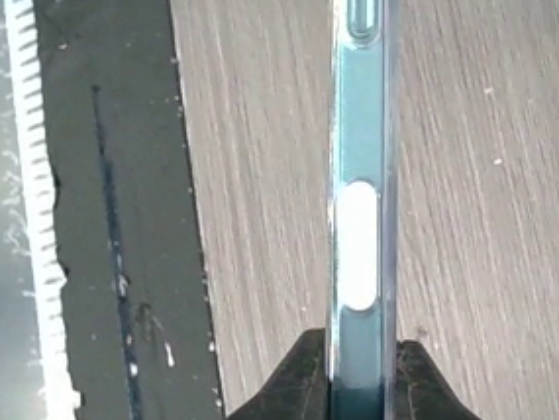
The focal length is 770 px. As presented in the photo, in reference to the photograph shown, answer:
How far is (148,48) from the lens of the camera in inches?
18.51

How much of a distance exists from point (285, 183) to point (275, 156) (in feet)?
0.054

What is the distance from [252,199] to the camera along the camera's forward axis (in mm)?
423

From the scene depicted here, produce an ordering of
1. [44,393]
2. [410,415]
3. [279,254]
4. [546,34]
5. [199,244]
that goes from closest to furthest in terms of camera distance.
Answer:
[410,415], [546,34], [279,254], [199,244], [44,393]

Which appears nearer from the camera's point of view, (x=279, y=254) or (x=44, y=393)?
(x=279, y=254)

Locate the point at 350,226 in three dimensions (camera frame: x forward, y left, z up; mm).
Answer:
(115, -11, -3)

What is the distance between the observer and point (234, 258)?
16.69 inches

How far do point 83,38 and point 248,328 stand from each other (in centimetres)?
21.3

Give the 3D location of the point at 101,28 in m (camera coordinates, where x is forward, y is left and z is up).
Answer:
(0.490, 0.106, 0.109)

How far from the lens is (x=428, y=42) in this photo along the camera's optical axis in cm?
37.8

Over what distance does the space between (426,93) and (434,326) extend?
11.4cm

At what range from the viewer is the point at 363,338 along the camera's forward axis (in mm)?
113

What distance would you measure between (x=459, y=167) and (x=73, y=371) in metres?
0.263

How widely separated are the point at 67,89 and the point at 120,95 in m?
0.043

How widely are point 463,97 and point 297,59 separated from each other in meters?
0.097

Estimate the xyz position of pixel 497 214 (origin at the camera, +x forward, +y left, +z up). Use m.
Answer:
(0.351, -0.102, -0.002)

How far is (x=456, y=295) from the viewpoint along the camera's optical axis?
35.7 centimetres

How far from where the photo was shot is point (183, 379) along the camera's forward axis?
433 mm

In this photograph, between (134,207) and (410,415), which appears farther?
(134,207)

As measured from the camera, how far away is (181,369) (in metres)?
0.435

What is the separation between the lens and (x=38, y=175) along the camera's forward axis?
0.504m

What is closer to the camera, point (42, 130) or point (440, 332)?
point (440, 332)

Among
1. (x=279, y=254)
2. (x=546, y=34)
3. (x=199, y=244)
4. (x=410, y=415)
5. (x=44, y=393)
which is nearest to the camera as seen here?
(x=410, y=415)
